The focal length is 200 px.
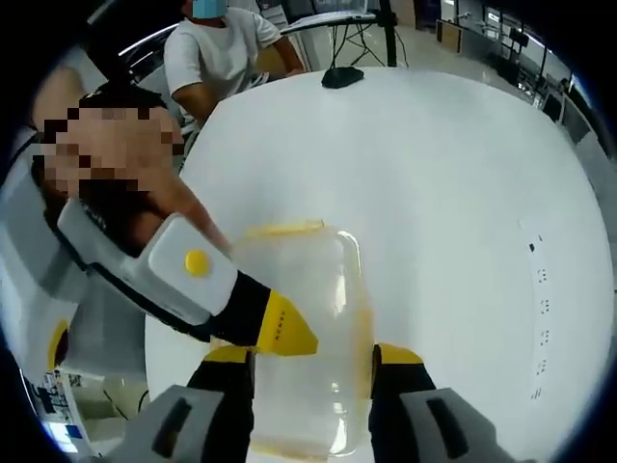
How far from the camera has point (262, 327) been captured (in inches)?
2.59

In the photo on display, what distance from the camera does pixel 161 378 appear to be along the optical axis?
20.5cm

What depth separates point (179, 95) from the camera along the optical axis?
38.8 centimetres

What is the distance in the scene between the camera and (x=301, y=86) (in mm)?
359

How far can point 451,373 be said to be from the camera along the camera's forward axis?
0.454 ft

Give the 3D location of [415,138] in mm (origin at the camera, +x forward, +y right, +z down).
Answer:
(239, 157, -162)

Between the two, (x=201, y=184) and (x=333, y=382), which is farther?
(x=201, y=184)

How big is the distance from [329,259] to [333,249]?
1.2 centimetres

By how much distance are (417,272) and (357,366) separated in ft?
0.36

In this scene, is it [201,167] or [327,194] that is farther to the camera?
[201,167]

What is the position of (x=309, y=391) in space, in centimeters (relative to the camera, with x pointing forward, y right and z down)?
(16.8, 0.0, 14.5)

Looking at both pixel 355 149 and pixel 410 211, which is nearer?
pixel 410 211

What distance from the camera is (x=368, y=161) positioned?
0.792 feet

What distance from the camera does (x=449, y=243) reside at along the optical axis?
7.23 inches

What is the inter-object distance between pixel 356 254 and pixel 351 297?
0.04 metres

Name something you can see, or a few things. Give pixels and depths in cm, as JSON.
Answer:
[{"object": "container", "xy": [310, 400], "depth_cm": 16.4}]

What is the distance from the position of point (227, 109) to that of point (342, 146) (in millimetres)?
367

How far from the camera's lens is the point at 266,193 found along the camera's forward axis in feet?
0.86
